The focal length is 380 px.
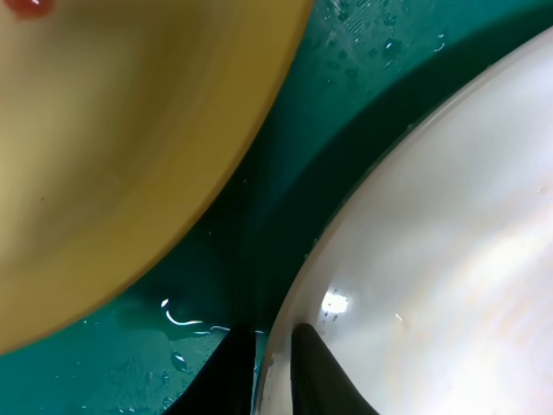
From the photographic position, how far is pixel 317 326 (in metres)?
0.10

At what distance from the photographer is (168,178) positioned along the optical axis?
0.239ft

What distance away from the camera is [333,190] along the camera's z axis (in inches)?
3.48

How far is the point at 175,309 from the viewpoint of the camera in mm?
94

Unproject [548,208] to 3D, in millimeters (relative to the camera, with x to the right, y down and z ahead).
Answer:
(69, 0, 94)

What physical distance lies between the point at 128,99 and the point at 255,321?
61mm

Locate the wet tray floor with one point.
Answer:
(247, 208)

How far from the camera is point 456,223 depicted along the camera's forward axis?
93 mm

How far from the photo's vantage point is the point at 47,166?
75 millimetres

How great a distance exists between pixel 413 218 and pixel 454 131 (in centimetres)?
2.2

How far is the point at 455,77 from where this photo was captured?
0.08 m

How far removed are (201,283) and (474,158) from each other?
0.235 ft

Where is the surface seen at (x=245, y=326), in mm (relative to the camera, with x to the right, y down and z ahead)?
(-7, 28, 89)

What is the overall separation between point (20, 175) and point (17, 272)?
0.02 metres

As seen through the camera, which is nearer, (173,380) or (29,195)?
(29,195)

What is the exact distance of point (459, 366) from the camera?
0.11 m
